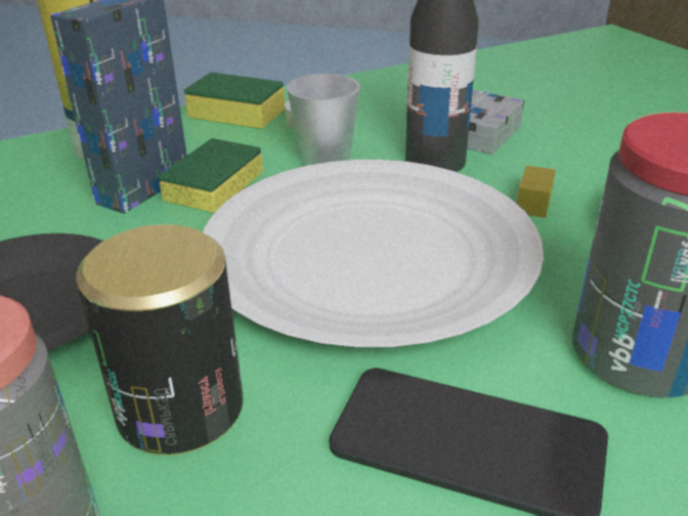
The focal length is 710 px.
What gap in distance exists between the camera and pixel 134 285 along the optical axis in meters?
0.347

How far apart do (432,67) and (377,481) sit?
0.376 metres

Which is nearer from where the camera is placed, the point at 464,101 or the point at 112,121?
the point at 112,121

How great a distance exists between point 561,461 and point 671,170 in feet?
0.534

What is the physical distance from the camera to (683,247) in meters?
0.365

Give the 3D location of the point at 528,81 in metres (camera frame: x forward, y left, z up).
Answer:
(0.881, -0.230, 0.220)

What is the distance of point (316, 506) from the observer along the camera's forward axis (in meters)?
0.370

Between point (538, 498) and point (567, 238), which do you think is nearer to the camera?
point (538, 498)

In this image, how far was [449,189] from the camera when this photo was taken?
619 millimetres

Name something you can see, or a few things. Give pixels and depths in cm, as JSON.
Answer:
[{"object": "can", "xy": [164, 336], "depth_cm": 34.9}, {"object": "box", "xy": [122, 96], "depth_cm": 58.2}, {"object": "plate", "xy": [375, 253], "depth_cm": 55.8}, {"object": "sponge", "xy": [234, 99], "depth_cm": 75.7}]

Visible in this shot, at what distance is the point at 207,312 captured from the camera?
0.358 meters

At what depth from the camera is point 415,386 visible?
1.410 feet

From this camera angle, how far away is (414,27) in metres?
0.615

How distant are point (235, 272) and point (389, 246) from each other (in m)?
0.125

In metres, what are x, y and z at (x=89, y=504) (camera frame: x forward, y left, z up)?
(0.343, 0.121, -0.117)

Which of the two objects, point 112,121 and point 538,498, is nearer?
point 538,498

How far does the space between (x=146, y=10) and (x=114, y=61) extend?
0.052 m

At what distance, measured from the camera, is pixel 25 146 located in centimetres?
73.6
